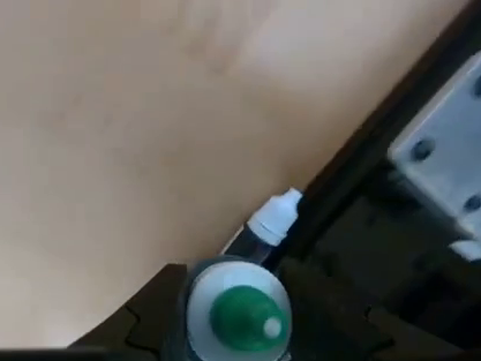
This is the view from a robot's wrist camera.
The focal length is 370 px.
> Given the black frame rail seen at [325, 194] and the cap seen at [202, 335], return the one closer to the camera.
The cap
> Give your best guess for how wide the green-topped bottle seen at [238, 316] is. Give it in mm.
17 millimeters
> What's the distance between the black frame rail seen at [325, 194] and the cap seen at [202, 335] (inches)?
4.2 inches
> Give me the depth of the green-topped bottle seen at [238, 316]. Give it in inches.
3.2 inches
